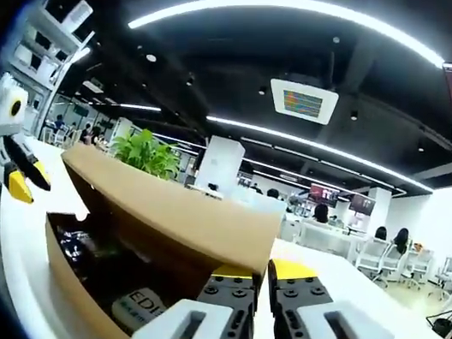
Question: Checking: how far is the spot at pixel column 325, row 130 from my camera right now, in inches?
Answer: 119.6 inches

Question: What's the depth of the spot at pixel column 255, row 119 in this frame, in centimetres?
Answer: 377.6 centimetres

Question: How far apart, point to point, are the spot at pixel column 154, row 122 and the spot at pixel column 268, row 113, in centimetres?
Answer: 340.4 centimetres

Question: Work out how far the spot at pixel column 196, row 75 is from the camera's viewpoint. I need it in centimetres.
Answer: 294.8 centimetres

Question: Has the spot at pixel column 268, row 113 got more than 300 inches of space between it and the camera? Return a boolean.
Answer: False

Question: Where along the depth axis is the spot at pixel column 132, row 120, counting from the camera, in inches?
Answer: 201.7 inches

